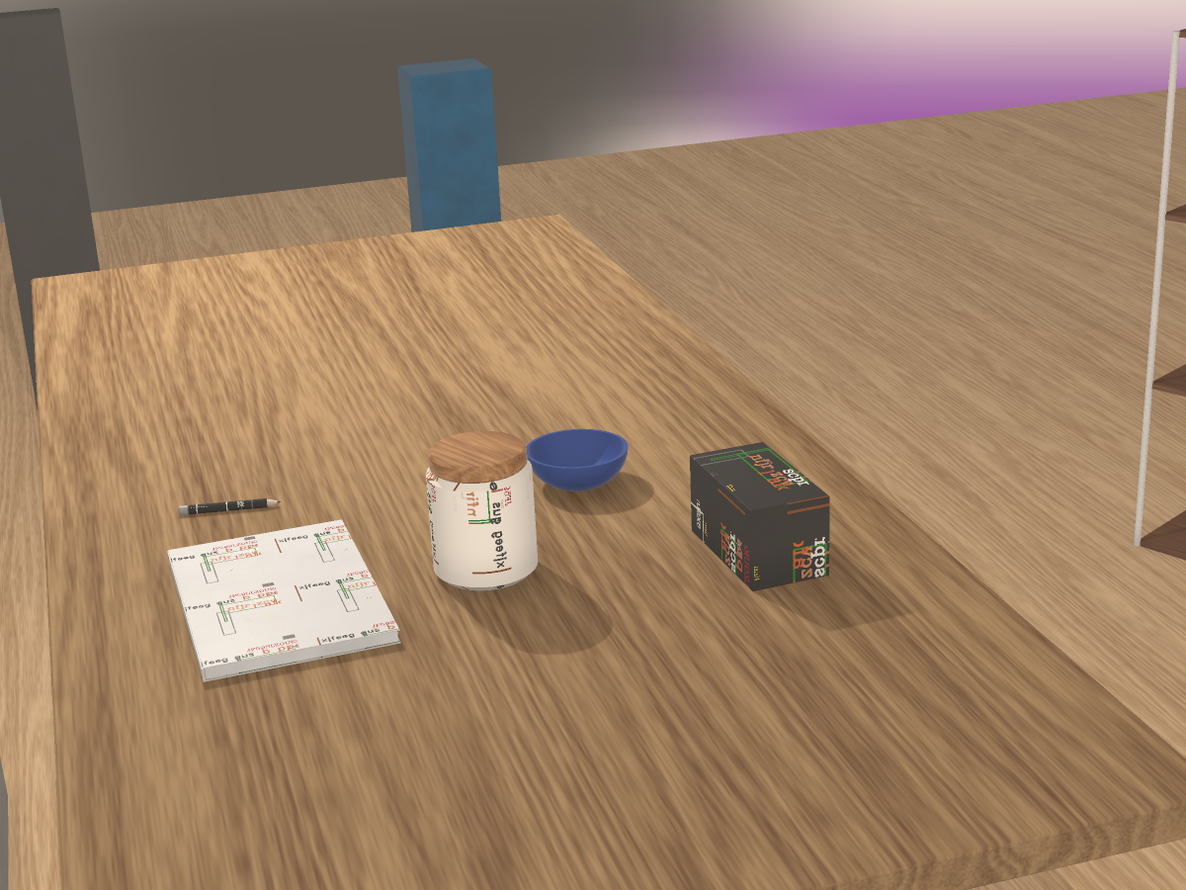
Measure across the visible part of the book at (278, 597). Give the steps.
True span ≈ 15.5 cm
Opposite edges: (184, 616), (372, 579)
Span in pixels = √((372 − 184)² + (616 − 579)²) = 192 px
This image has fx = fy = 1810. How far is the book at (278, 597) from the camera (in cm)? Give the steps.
Distance = focal length × true span ÷ span in pixels = 1810 × 15.5 ÷ 192 = 146.1 cm
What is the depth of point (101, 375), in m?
2.046
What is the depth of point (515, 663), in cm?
138.8
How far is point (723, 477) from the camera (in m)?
1.517
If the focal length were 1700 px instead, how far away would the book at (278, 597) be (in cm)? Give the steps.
Distance = focal length × true span ÷ span in pixels = 1700 × 15.5 ÷ 192 = 137.2 cm
